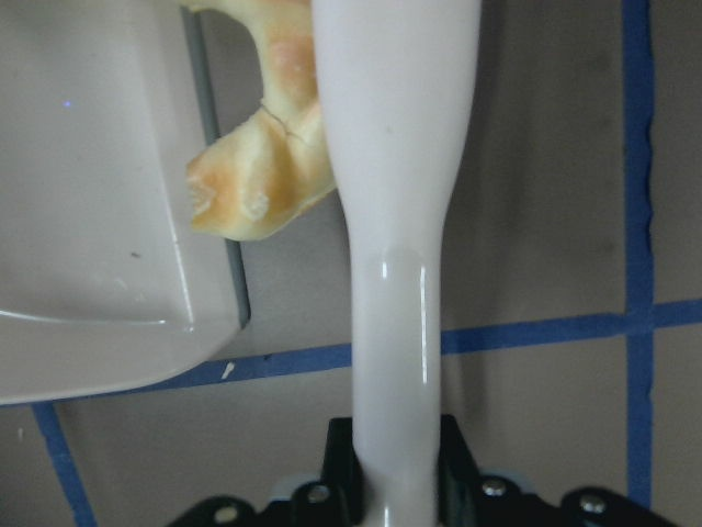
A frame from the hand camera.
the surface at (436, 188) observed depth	0.125 m
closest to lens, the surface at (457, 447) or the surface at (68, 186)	The surface at (457, 447)
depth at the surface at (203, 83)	0.171 m
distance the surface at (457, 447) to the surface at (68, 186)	0.159 m
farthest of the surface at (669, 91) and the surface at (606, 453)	The surface at (606, 453)
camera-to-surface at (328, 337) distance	0.197 m
